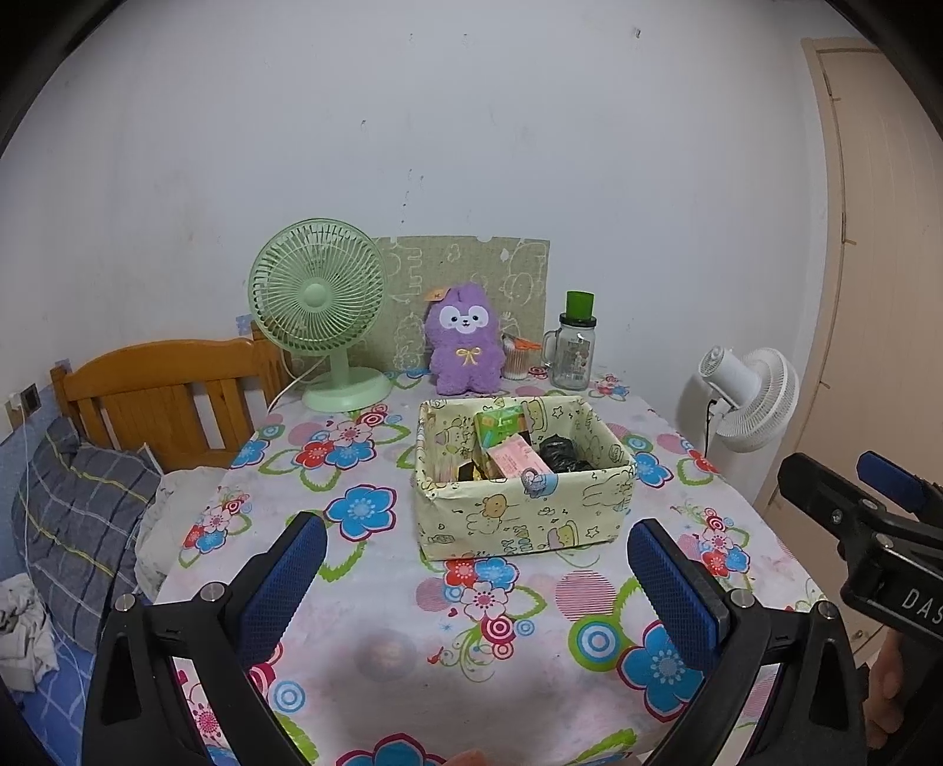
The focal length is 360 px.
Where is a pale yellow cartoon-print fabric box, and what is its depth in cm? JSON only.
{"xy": [535, 511], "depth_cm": 30.2}
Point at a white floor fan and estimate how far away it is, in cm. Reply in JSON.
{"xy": [758, 386], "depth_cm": 69.2}
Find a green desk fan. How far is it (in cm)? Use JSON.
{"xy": [319, 275], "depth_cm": 45.8}
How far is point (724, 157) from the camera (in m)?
0.605
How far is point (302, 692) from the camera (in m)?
0.190
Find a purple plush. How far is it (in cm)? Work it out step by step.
Location: (463, 336)
Endpoints: (432, 344), (499, 335)
Apparent size = √((499 − 432)² + (344 − 335)²) = 68 px
Real size ≈ 12.5 cm
Distance from the camera = focal length × real size / apparent size = 360 × 12.5 / 68 = 66.2 cm
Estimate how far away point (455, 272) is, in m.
0.701
